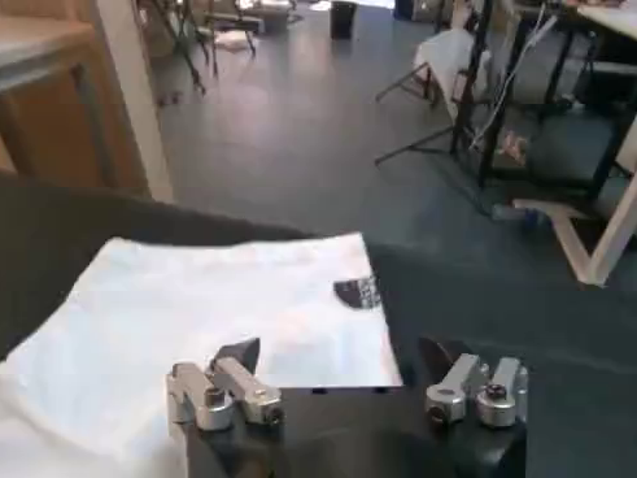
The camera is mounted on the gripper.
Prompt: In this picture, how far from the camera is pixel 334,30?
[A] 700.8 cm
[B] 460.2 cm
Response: [B]

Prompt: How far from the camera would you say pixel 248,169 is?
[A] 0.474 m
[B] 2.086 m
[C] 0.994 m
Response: [B]

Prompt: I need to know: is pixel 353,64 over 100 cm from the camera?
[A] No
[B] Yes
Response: [B]

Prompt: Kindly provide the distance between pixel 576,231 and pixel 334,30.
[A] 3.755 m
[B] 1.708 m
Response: [A]

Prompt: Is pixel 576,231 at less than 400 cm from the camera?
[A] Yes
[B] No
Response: [A]

